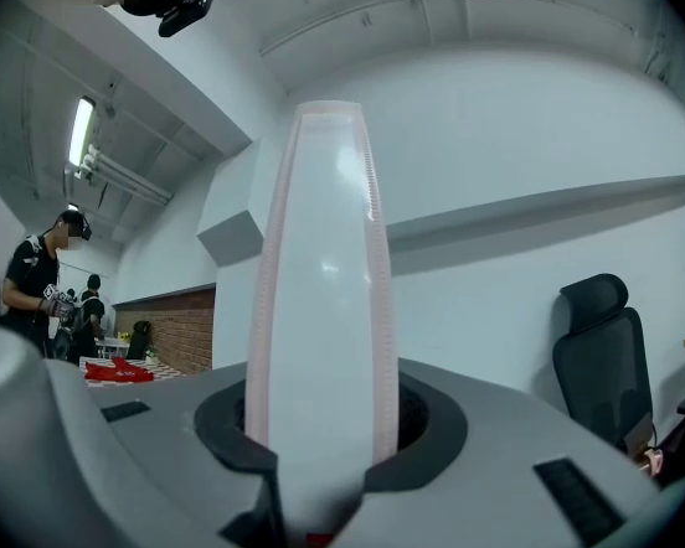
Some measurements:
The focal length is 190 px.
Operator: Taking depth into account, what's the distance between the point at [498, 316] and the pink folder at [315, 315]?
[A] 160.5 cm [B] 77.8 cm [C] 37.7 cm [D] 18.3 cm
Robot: B
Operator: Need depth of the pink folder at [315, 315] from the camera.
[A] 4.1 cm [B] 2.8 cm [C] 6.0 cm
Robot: C
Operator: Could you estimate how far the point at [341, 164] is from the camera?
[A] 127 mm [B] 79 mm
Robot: B
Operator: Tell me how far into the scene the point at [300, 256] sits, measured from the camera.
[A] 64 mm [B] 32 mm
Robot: A
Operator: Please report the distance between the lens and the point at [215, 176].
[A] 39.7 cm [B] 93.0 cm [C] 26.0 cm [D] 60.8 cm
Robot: B
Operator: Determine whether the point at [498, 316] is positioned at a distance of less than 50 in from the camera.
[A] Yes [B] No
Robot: A
